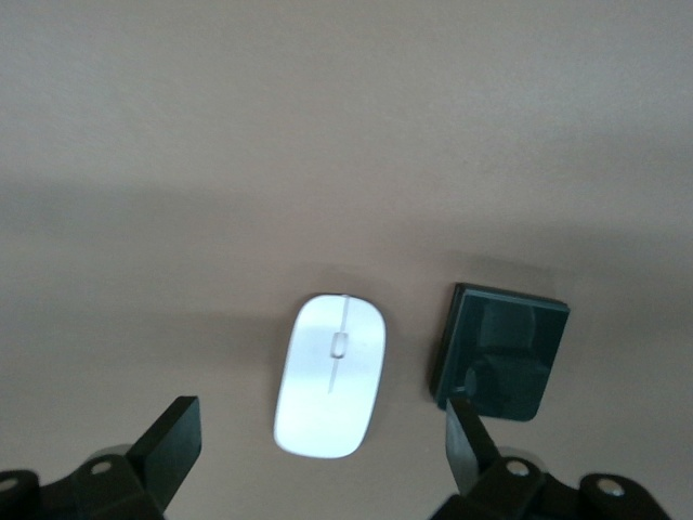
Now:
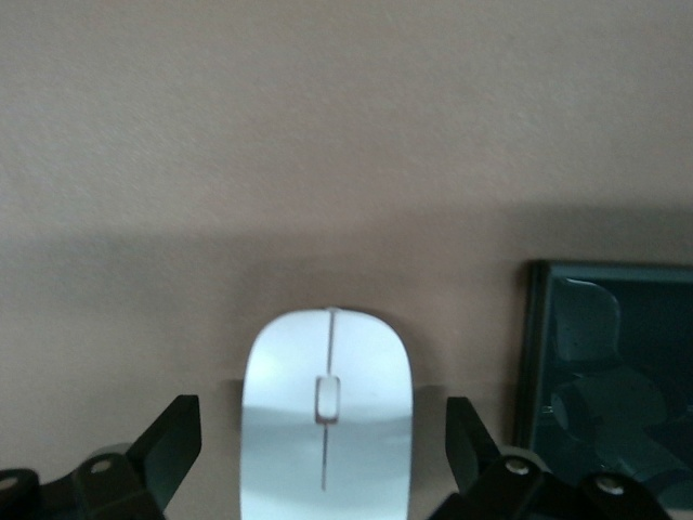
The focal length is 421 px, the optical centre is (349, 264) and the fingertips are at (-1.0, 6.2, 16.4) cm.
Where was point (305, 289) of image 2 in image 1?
[331, 281]
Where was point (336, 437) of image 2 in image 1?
[341, 366]
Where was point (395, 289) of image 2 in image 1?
[380, 288]
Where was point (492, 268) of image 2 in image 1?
[434, 284]
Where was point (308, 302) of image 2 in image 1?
[331, 289]
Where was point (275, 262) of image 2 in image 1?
[315, 264]
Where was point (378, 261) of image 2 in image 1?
[373, 271]
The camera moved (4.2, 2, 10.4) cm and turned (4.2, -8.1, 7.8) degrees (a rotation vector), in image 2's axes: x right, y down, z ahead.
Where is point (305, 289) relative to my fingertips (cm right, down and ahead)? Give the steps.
Same point in image 1: (331, 281)
Lens distortion: small
Without the rotation = (331, 281) rotated by (-4.2, 8.1, -7.8) degrees = (395, 310)
Disparity in x = 395 - 305 = 90 px
Pixels from centre = 395 - 349 = 46 px
Depth = (focal length · move right - pixels from centre · move ahead) / disparity = (421 · 4.2 - 46 · 10.4) / 90 = (1768.2 - 478.4) / 90 = 1289.8 / 90 = 14.3 cm
Right of the camera = (x - centre x) · depth / focal length = (305 - 349) · 14.3 / 421 = -1.5 cm
Down from the camera = (y - centre y) · depth / focal length = (289 - 264) · 14.3 / 421 = 0.8 cm
From the fingertips = (right, down, depth) - fingertips = (-1.5, 0.8, 14.3) - (-1.0, 6.2, 16.4) = (-0.5, -5.4, -2.1) cm
Is that point where the fingertips would close? no
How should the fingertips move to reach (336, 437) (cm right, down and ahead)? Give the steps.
Same point in image 1: (341, 366)
Lens distortion: small
Without the rotation = (341, 366) rotated by (-4.2, 8.1, -7.8) degrees = (418, 396)
Disparity in x = 418 - 336 = 82 px
Pixels from centre = 418 - 349 = 69 px
Depth = (focal length · move right - pixels from centre · move ahead) / disparity = (421 · 4.2 - 69 · 10.4) / 82 = (1768.2 - 717.6) / 82 = 1050.6 / 82 = 12.8 cm
Right of the camera = (x - centre x) · depth / focal length = (336 - 349) · 12.8 / 421 = -0.4 cm
Down from the camera = (y - centre y) · depth / focal length = (437 - 264) · 12.8 / 421 = 5.3 cm
From the fingertips = (right, down, depth) - fingertips = (-0.4, 5.3, 12.8) - (-1.0, 6.2, 16.4) = (0.6, -0.9, -3.6) cm
Is that point where the fingertips would close? maybe
